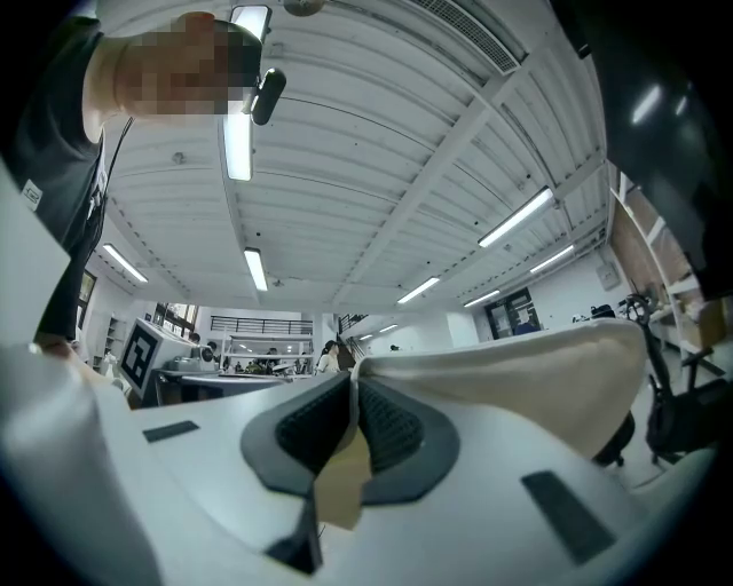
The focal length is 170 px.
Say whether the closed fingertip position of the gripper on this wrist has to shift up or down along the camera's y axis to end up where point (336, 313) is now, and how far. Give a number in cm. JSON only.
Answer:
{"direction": "down", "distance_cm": 52.0}

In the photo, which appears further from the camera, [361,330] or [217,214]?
[361,330]

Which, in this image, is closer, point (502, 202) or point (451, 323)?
point (502, 202)

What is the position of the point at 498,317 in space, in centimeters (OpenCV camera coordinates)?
(491.3, 91.0, 506.5)

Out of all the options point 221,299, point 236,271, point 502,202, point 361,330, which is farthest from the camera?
point 361,330

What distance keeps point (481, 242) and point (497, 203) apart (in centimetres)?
64.2

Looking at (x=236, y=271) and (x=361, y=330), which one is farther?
(x=361, y=330)

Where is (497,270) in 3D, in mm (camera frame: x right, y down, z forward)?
(3653, -553, 3818)

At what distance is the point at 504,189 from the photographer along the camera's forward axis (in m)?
1.71

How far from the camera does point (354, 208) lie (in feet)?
6.57

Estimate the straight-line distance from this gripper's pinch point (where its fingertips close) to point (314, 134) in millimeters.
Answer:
1819

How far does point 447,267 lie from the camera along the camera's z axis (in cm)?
351.6

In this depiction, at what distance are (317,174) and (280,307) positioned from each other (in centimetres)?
344.6

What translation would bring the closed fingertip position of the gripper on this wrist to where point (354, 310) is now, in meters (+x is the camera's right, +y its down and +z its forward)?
(-0.107, 0.472, 4.625)

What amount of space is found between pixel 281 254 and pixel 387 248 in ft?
5.70

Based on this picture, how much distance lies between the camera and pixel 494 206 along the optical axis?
199.3 cm

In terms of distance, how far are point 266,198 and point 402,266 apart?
257.9 cm

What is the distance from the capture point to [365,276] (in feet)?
11.64

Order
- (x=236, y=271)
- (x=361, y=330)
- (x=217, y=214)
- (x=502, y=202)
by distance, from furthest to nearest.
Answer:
(x=361, y=330) → (x=236, y=271) → (x=502, y=202) → (x=217, y=214)

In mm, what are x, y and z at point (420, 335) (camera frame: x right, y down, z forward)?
(1950, 1387, 5154)

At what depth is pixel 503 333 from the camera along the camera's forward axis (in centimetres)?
483.9

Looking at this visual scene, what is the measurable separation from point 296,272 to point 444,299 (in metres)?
4.24

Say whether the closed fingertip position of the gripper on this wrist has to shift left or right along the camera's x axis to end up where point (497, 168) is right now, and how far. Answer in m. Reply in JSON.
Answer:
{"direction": "right", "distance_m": 1.648}

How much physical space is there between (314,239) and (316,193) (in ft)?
2.52

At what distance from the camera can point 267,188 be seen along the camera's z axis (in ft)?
5.15

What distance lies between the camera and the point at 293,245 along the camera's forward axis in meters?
2.46

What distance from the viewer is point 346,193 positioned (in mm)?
1798
